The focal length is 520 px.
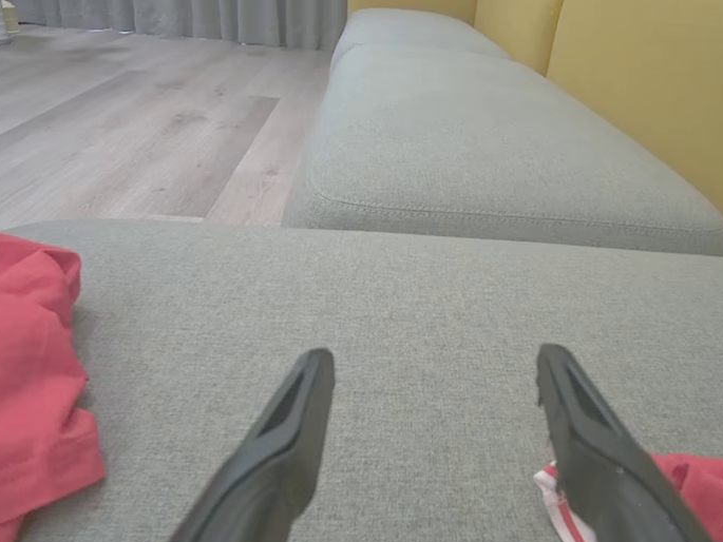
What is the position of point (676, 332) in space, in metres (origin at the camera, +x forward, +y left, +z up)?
(0.293, -0.194, -0.037)

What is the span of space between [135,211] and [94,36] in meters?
2.564

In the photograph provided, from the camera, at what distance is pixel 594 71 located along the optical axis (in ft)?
3.805

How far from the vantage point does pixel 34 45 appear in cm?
296.0

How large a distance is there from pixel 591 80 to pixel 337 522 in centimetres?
125.0

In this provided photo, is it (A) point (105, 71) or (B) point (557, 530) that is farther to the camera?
(A) point (105, 71)

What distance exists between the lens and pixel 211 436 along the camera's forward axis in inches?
8.87

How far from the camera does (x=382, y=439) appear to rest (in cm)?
22.3

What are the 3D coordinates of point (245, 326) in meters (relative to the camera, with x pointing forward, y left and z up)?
(0.295, 0.063, -0.031)

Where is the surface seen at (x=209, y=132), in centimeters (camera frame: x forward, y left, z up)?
(188.1, 50.8, 46.7)

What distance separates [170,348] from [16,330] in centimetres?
7.1

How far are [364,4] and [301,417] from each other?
2958 millimetres

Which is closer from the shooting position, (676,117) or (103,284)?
(103,284)

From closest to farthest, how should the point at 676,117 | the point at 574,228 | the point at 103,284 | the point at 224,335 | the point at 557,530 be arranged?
the point at 557,530
the point at 224,335
the point at 103,284
the point at 574,228
the point at 676,117

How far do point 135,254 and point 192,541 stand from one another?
34.0 centimetres

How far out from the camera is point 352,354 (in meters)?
0.272

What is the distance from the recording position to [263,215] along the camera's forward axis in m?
1.327

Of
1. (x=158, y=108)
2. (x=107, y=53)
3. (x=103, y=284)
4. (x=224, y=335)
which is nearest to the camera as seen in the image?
(x=224, y=335)

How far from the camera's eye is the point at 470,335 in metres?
0.288

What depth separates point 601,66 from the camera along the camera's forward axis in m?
1.129

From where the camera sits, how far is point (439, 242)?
0.421 metres

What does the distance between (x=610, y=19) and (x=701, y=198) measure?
0.661 metres

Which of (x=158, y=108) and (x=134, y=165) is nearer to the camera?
(x=134, y=165)
